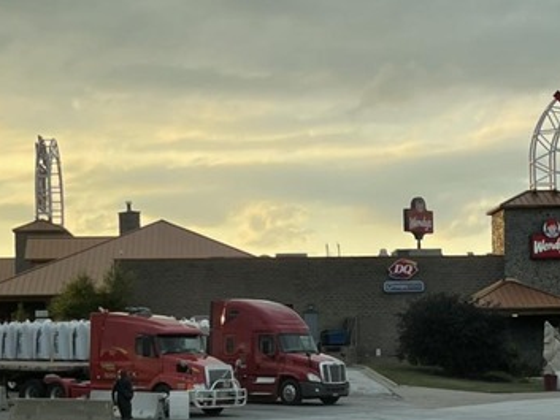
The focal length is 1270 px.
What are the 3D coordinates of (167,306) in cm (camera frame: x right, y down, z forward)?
(-598, 518, 6858)

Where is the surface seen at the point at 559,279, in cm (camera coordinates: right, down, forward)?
(1562, 391, 6989)

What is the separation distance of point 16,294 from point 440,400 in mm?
35185

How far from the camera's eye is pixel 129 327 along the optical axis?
1545 inches

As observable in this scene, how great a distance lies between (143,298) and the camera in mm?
68723

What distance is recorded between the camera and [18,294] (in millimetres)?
73647

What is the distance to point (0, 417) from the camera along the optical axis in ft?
127

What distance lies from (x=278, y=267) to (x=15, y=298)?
16.2m

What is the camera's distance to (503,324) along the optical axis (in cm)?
6077

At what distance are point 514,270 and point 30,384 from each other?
35.1 metres

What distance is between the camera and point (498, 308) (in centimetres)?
6448

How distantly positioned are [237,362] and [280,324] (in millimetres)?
2011

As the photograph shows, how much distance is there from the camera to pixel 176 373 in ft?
124

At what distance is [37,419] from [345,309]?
35091 millimetres

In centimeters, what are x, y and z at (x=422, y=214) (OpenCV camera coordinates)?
(850, 28, 7522)

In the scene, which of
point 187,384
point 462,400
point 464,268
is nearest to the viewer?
point 187,384

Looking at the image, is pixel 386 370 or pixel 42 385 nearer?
pixel 42 385

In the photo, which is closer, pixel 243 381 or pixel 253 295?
pixel 243 381

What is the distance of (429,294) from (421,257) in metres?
3.30

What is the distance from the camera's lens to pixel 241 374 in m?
43.4

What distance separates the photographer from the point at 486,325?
58.6 m

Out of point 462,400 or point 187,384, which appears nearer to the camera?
point 187,384

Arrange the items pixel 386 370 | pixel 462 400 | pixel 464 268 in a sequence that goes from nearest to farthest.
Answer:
pixel 462 400 → pixel 386 370 → pixel 464 268
